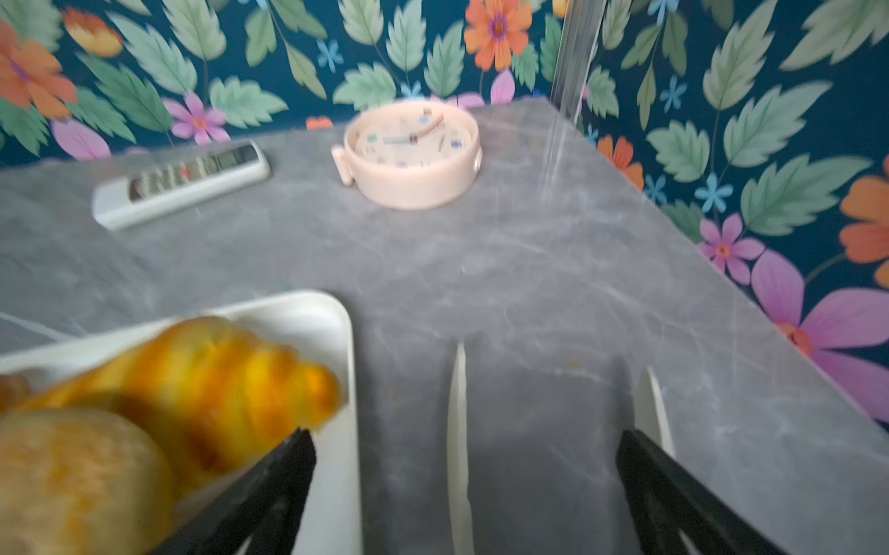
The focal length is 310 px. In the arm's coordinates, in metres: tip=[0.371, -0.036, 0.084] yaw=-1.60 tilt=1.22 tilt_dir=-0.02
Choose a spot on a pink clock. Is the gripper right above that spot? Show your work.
Pink clock: pixel (409, 155)
Spot straight below the gripper: (466, 494)
Offset right in the picture ≈ -0.048 m
Offset up in the picture ≈ 0.230 m
Picture right, in the arm's axes = (cos(yaw), sin(yaw)) = (cos(-1.60), sin(-1.60)) = (-0.029, -1.000)
Picture up, in the arm's axes = (-sin(yaw), cos(yaw)) = (1.000, -0.029)
Move = offset right × picture right + offset up × picture up = -0.048 × (-0.029, -1.000) + 0.230 × (1.000, -0.029) = (0.231, 0.041) m
New position = tip + move = (0.371, -0.036) + (0.231, 0.041) = (0.602, 0.005) m
Length of the move = √(0.231² + 0.041²) = 0.235 m
Lined up (within 0.02 m)? 0.235 ≥ 0.02, so no
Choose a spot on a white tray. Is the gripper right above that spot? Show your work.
White tray: pixel (303, 318)
Spot straight below the gripper: (466, 494)
Offset right in the picture ≈ -0.107 m
Offset up in the picture ≈ 0.092 m
Picture right, in the arm's axes = (cos(yaw), sin(yaw)) = (cos(-1.60), sin(-1.60)) = (-0.029, -1.000)
Picture up, in the arm's axes = (-sin(yaw), cos(yaw)) = (1.000, -0.029)
Move = offset right × picture right + offset up × picture up = -0.107 × (-0.029, -1.000) + 0.092 × (1.000, -0.029) = (0.095, 0.104) m
New position = tip + move = (0.371, -0.036) + (0.095, 0.104) = (0.466, 0.068) m
Length of the move = √(0.095² + 0.104²) = 0.141 m
Lined up (within 0.02 m)? 0.141 ≥ 0.02, so no
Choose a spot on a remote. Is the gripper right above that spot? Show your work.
Remote: pixel (134, 199)
Spot straight below the gripper: (466, 494)
Offset right in the picture ≈ -0.279 m
Offset up in the picture ≈ 0.195 m
Picture right, in the arm's axes = (cos(yaw), sin(yaw)) = (cos(-1.60), sin(-1.60)) = (-0.029, -1.000)
Picture up, in the arm's axes = (-sin(yaw), cos(yaw)) = (1.000, -0.029)
Move = offset right × picture right + offset up × picture up = -0.279 × (-0.029, -1.000) + 0.195 × (1.000, -0.029) = (0.203, 0.273) m
New position = tip + move = (0.371, -0.036) + (0.203, 0.273) = (0.574, 0.237) m
Length of the move = √(0.203² + 0.273²) = 0.340 m
Lined up (within 0.02 m)? 0.340 ≥ 0.02, so no
